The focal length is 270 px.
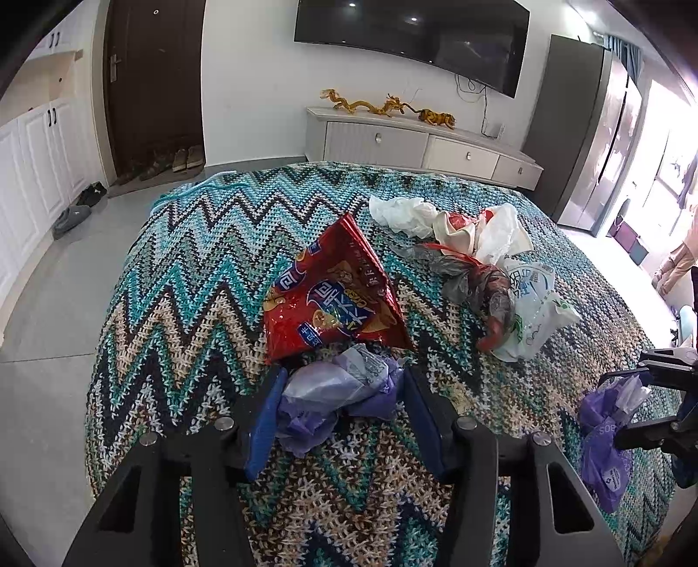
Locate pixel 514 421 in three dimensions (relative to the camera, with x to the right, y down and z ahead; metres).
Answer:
(0.101, 0.070, 0.126)

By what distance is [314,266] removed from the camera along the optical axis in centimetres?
11.8

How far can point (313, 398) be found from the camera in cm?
10.2

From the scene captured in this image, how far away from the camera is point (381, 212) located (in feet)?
0.782

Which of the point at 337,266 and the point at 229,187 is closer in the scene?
the point at 337,266

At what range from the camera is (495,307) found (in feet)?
0.515

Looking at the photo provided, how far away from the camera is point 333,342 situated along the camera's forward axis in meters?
0.140

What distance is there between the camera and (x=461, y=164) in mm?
1401

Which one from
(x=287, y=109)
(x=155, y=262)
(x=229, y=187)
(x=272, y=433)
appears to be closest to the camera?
(x=272, y=433)

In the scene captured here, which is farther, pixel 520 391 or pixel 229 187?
pixel 229 187

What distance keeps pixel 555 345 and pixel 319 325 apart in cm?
19.1

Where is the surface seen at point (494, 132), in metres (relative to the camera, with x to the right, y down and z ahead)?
(1.150, -1.309, 1.507)

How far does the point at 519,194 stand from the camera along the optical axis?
39.0 cm

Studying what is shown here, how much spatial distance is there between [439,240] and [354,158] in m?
1.238

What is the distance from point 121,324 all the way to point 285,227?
0.152 metres

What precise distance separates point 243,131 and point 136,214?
2.462 ft

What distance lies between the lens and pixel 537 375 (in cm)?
14.9

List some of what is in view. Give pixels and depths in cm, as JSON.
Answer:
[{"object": "TV cabinet", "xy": [419, 144], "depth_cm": 125.3}, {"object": "zigzag knitted blanket", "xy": [183, 279], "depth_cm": 16.5}, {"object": "red snack bag", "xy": [332, 292], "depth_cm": 13.3}]
